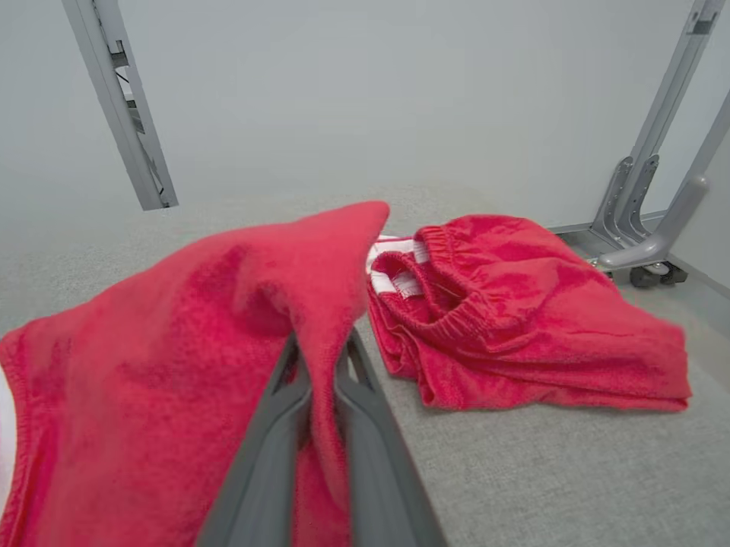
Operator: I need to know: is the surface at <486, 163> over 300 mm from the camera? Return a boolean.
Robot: True
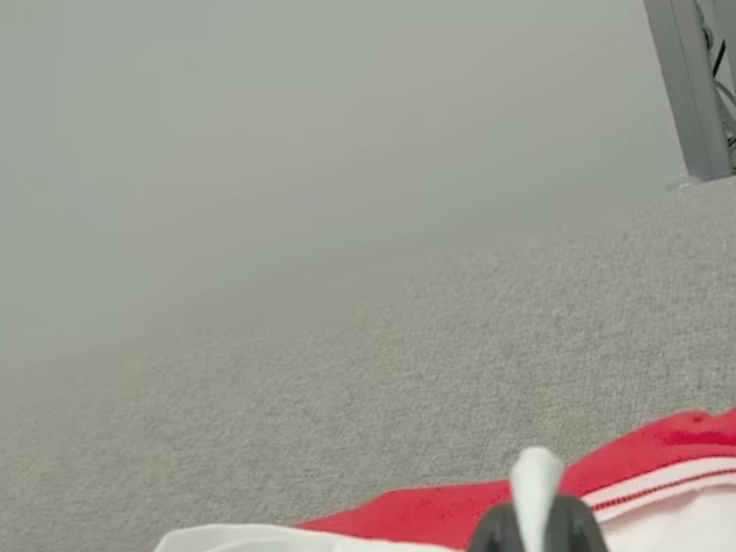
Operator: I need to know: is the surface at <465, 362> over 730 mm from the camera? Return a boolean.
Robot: False
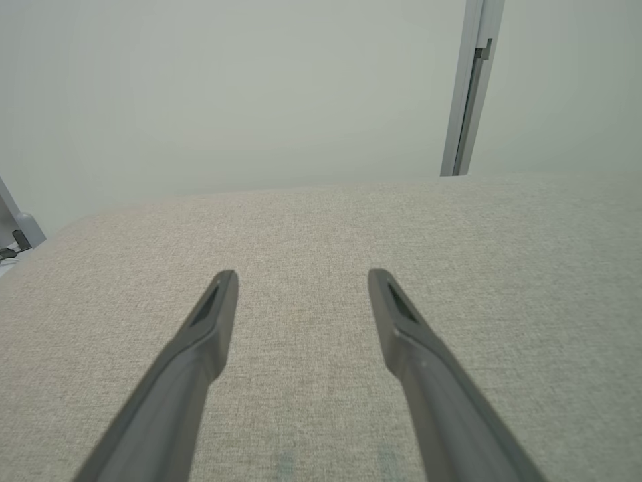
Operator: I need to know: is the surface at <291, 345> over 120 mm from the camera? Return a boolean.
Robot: True
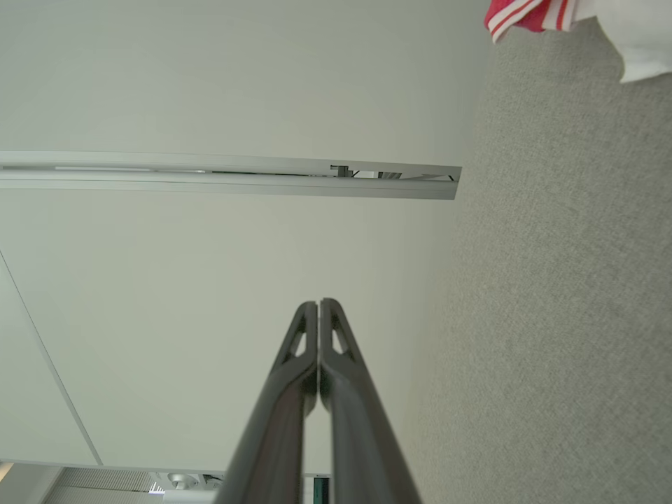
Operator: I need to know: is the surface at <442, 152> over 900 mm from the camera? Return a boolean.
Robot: False
